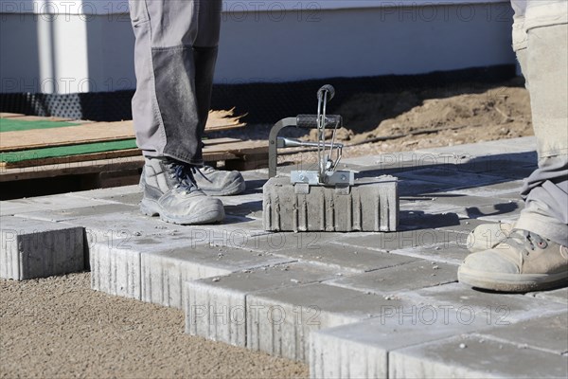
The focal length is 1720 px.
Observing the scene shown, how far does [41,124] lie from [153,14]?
14.5ft

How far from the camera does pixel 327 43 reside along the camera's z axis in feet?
51.6

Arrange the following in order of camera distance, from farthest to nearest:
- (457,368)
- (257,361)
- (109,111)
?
(109,111), (257,361), (457,368)

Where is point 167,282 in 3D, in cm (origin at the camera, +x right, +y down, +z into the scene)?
(-41, 33, 601)

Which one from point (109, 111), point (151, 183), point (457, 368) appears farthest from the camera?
point (109, 111)

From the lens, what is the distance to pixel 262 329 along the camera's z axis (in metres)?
5.13

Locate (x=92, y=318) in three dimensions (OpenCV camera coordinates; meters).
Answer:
(-0.66, 0.45, 5.93)

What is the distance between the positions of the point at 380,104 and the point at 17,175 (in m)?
7.07

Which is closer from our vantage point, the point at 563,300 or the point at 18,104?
the point at 563,300

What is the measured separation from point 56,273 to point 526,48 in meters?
2.16

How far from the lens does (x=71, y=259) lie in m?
6.98

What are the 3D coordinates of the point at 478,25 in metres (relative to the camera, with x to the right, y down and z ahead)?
(1.98, -1.68, 17.53)

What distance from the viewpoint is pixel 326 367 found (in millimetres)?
4512

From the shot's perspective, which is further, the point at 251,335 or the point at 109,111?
the point at 109,111

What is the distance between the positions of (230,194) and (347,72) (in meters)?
7.98

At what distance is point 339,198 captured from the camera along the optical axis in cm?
660

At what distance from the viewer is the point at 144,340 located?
5484mm

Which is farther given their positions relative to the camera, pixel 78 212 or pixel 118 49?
pixel 118 49

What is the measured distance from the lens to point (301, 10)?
15.3 metres

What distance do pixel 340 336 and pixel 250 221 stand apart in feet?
8.86

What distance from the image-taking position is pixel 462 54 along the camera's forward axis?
1737cm

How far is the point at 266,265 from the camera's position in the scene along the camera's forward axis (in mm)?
5802

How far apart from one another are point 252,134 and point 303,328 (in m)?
9.52
